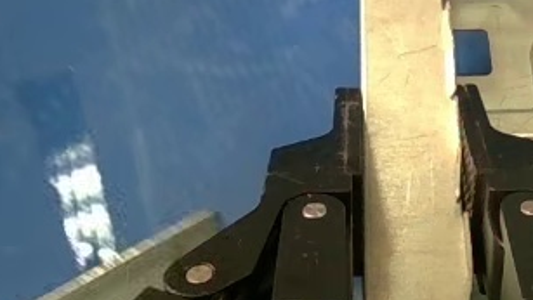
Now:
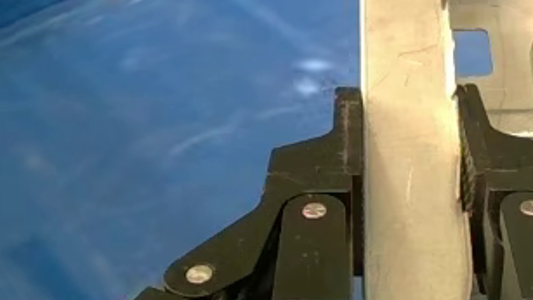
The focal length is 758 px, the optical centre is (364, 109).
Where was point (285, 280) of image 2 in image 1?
on the gripper
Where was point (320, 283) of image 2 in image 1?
on the gripper
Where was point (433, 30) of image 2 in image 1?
moved
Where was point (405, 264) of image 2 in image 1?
moved
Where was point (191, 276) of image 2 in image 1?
on the gripper
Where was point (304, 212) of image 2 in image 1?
on the gripper
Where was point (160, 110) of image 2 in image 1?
out of view
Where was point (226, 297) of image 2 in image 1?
on the gripper
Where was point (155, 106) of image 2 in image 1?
out of view
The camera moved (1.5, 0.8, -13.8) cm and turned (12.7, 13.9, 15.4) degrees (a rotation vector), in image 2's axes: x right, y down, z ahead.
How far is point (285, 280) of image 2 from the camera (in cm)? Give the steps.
Match in image 1: it moves with the camera, so can't triangulate
Depth ≈ 10.5 cm
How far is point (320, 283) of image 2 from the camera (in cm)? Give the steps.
Match in image 1: it moves with the camera, so can't triangulate
Depth ≈ 10.5 cm
